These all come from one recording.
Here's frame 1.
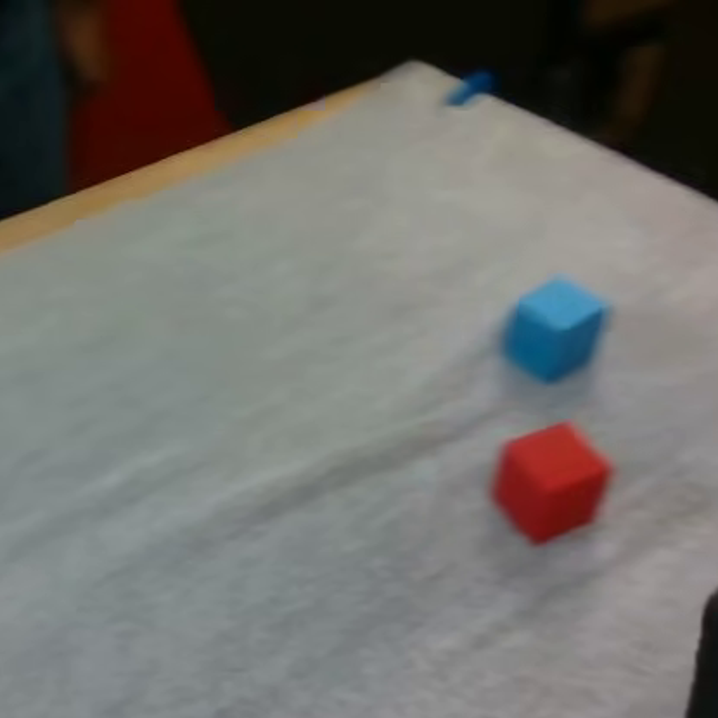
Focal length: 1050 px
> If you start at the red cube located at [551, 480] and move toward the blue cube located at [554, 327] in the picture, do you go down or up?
up
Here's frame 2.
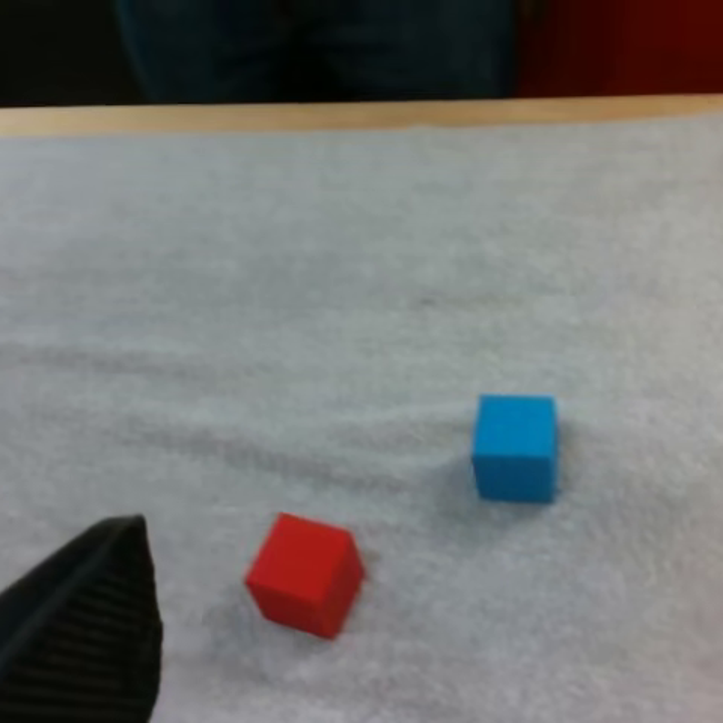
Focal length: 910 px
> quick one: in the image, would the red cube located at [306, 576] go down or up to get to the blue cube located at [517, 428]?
up
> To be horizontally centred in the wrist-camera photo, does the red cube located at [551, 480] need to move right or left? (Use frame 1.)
left
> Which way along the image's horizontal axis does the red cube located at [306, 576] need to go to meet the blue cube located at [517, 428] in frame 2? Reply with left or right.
right
